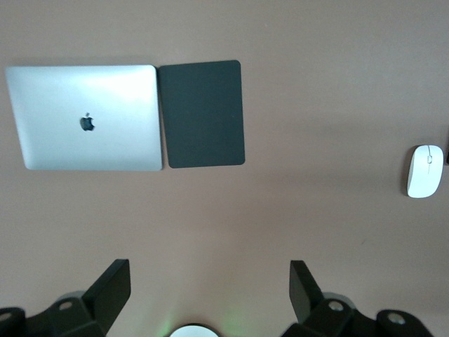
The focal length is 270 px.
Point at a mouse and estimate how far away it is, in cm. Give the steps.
Pixel: (426, 166)
Edge pixels: (421, 197), (430, 145)
Size in the image = √((430 − 421)² + (197 − 145)²) = 53 px
Physical size ≈ 11.0 cm
Depth = focal length × physical size / size in the image = 270 × 11.0 / 53 = 56.0 cm
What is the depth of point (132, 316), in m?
0.693
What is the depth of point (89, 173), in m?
0.590
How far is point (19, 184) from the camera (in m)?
0.602
